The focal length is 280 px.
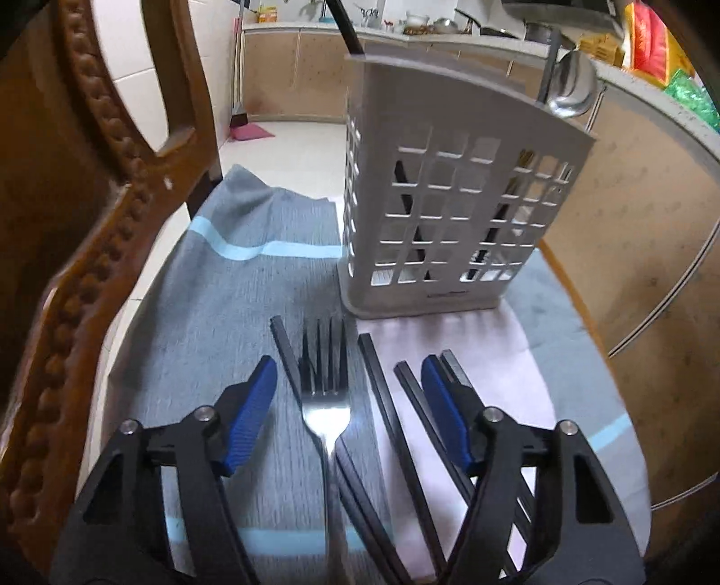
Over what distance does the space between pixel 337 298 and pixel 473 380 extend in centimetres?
10.8

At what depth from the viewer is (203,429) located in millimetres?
66

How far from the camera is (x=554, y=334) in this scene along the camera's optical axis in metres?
0.183

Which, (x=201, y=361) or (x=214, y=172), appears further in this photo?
(x=214, y=172)

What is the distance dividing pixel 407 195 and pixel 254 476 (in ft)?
0.527

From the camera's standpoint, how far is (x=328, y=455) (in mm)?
124

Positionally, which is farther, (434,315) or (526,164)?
(434,315)

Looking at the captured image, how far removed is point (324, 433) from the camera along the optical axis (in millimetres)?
130

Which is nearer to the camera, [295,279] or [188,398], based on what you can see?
[188,398]

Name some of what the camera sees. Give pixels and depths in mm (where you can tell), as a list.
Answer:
- spoon [569, 88]
- cloth [252, 297]: 183 mm
- steel fork [325, 405]: 140 mm
- grey slotted utensil holder [455, 216]: 135 mm

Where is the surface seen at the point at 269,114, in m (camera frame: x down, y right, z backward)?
(-1.297, -0.584, -1.696)

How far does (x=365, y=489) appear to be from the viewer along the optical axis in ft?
0.371

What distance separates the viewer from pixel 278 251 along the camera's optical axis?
0.708ft

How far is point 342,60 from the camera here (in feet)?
4.663

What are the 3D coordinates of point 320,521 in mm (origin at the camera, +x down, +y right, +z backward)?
(113, -13, -100)

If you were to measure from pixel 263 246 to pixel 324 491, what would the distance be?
182mm

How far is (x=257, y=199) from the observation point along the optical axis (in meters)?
0.247

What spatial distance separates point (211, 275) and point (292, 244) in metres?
0.072
